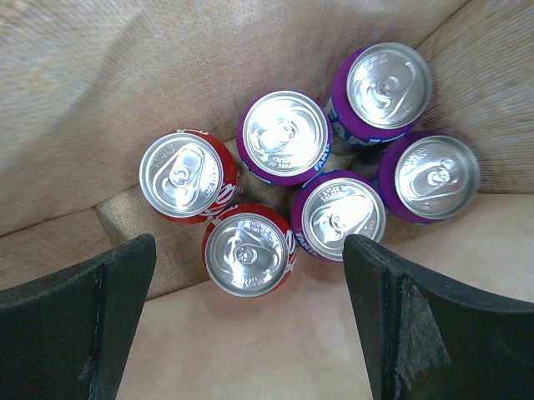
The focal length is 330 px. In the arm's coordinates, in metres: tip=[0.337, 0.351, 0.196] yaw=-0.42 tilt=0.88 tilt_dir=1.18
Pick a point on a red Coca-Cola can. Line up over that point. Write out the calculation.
Red Coca-Cola can: at (249, 245)
Spot straight below the gripper: (255, 228)
Gap right in the image ≈ -0.004 m
Gap up in the image ≈ -0.011 m
Image right, in the arm's axes = (cos(yaw), sin(yaw)) = (cos(-0.42), sin(-0.42)) = (0.913, -0.408)
Image up, in the arm's axes = (-sin(yaw), cos(yaw)) = (0.408, 0.913)
Move = gap right * image right + gap up * image up = -0.004 * (0.913, -0.408) + (-0.011) * (0.408, 0.913) = (-0.008, -0.008) m
New position = tip + move = (0.337, 0.351) + (-0.008, -0.008) = (0.329, 0.343) m
Length of the move = sqrt((-0.008)^2 + (-0.008)^2) = 0.011 m
Already lined up (within 0.02 m)? 0.011 < 0.02, so yes
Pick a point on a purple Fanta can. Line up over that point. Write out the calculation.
Purple Fanta can: at (382, 83)
Spot straight below the gripper: (255, 228)
Gap right in the image ≈ 0.081 m
Gap up in the image ≈ 0.092 m
Image right, in the arm's axes = (cos(yaw), sin(yaw)) = (cos(-0.42), sin(-0.42)) = (0.913, -0.408)
Image up, in the arm's axes = (-sin(yaw), cos(yaw)) = (0.408, 0.913)
Move = gap right * image right + gap up * image up = 0.081 * (0.913, -0.408) + 0.092 * (0.408, 0.913) = (0.111, 0.051) m
New position = tip + move = (0.337, 0.351) + (0.111, 0.051) = (0.448, 0.402) m
Length of the move = sqrt(0.111^2 + 0.051^2) = 0.122 m
Already lined up (within 0.02 m)? 0.122 >= 0.02, so no
